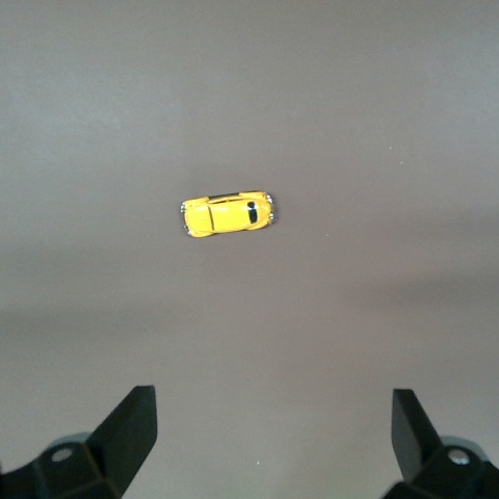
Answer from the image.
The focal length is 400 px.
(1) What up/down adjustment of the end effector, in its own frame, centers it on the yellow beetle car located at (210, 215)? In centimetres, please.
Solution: Up: 6.5 centimetres
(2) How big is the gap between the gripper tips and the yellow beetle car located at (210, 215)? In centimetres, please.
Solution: About 34.6 centimetres
